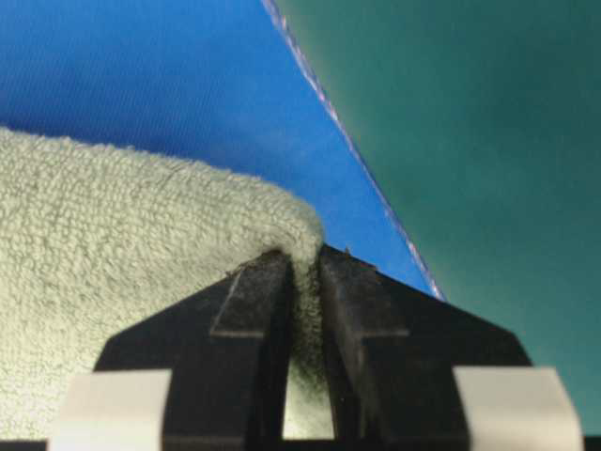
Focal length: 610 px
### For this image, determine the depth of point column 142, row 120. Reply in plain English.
In this image, the depth of point column 142, row 120 is roughly 229 millimeters.

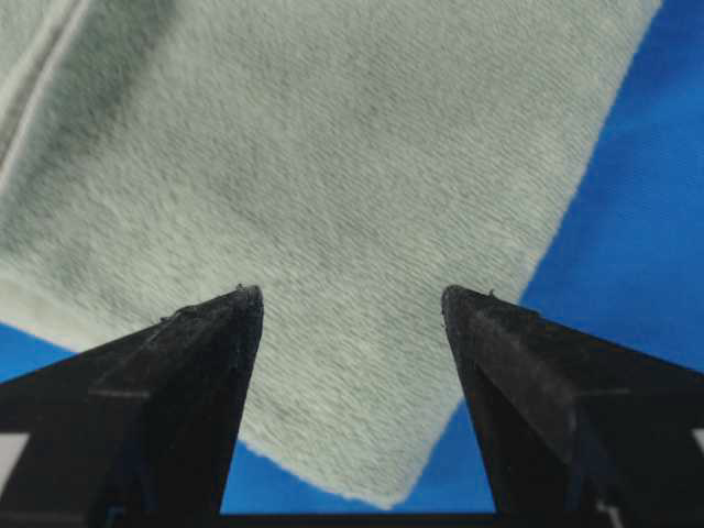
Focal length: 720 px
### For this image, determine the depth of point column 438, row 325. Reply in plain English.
In this image, the depth of point column 438, row 325 is roughly 243 millimeters.

